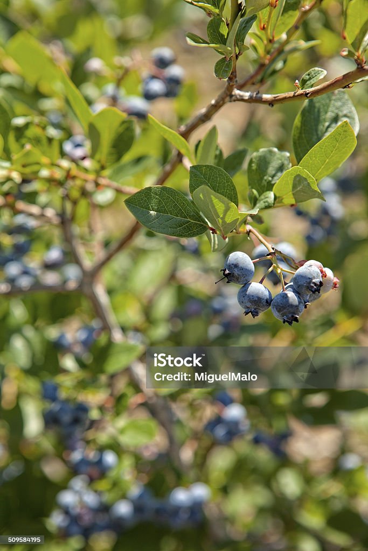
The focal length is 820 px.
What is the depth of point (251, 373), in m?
0.571
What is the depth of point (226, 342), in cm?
56.1
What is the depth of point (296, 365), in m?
0.560
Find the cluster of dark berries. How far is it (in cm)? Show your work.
Position in the image: (125, 510)
Endpoints: (51, 513), (209, 498)
Span in pixels = sqrt((209 - 51)^2 + (513 - 498)^2) = 159 px
Physical span ≈ 10.8 cm
Distance = focal length * physical span / span in pixels = 820 * 10.8 / 159 = 55.7 cm
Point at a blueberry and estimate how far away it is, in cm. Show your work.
Position in the image: (254, 298)
Endpoints: (241, 287), (266, 310)
Span in pixels = sqrt((266 - 241)^2 + (310 - 287)^2) = 34 px
Physical span ≈ 1.4 cm
Distance = focal length * physical span / span in pixels = 820 * 1.4 / 34 = 33.8 cm
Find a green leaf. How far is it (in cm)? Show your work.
Position in the image: (166, 212)
Endpoints: (128, 197), (207, 228)
Span in pixels = sqrt((207 - 128)^2 + (228 - 197)^2) = 85 px
Physical span ≈ 3.6 cm
Distance = focal length * physical span / span in pixels = 820 * 3.6 / 85 = 34.7 cm
